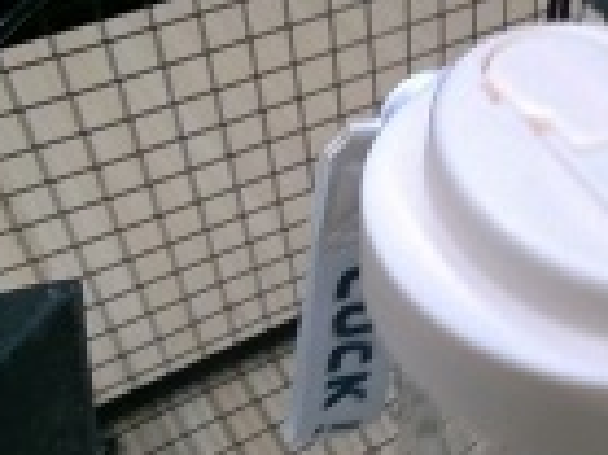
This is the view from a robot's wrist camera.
Order the surface at column 216, row 269 and the surface at column 28, row 400 by distance to the camera: which is closest?
Answer:
The surface at column 28, row 400
Please verify whether the lens is less than 600mm from the surface at column 164, row 413. True or false?
Answer:
True
What distance separates the surface at column 535, row 124 from the camera in mm? Roughly is fine.
Answer:
Approximately 149mm
Is the surface at column 277, row 6 farther from the camera than the surface at column 487, row 67, or is it the other way around?
Answer:
The surface at column 277, row 6
Find the distance between the surface at column 164, row 400 and the camera. Answer in mm. Roughly is fine.
Answer:
Approximately 342mm
Find the distance between the surface at column 277, row 6 and the surface at column 487, row 67. Answer in mm. Roughly is fine.
Answer:
Approximately 392mm
